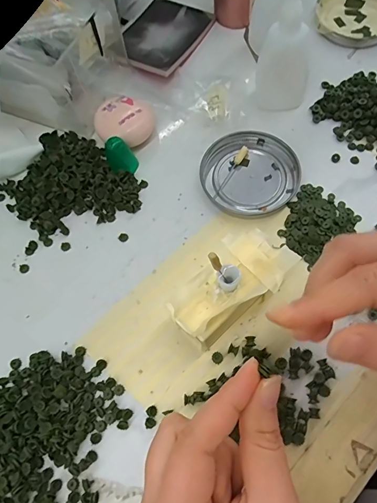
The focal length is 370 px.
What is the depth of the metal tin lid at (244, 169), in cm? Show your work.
Opposite edges: (199, 174), (301, 174)
True span ~ 8.4 cm
Span in the image = 301 - 199 = 102 px
Distance from the camera = focal length * true span / span in the image = 370 * 8.4 / 102 = 30.5 cm
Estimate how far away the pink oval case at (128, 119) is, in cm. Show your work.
Opposite edges: (93, 122), (155, 123)
True span ~ 5.2 cm
Span in the image = sqrt((155 - 93)**2 + (123 - 122)**2) = 62 px
Distance from the camera = focal length * true span / span in the image = 370 * 5.2 / 62 = 31.0 cm
